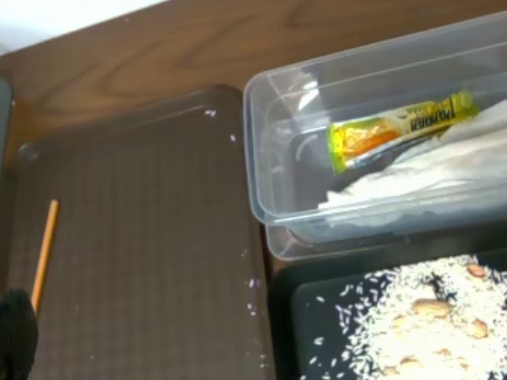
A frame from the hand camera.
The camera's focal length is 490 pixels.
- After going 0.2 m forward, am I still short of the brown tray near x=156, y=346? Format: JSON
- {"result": true}
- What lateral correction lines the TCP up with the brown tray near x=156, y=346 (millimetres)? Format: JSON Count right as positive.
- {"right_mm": -104}
